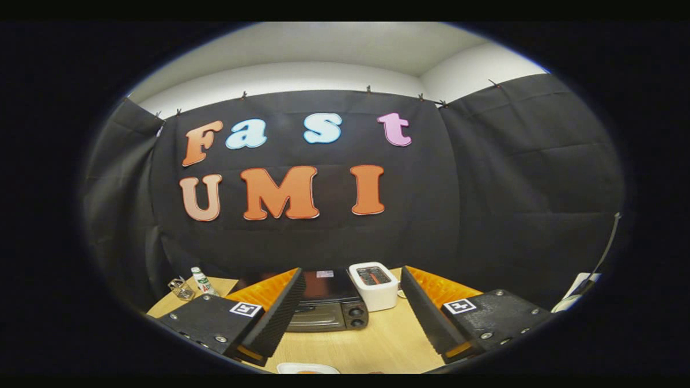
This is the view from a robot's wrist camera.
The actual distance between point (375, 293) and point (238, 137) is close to 113.1 centimetres.
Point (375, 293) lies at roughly 51.0 centimetres from the camera.
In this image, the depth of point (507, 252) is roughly 74.6 centimetres.
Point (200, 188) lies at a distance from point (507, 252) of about 188.2 centimetres.
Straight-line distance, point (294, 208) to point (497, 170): 121.8 centimetres.
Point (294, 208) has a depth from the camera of 95.1 centimetres.
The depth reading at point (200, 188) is 88.7 centimetres.
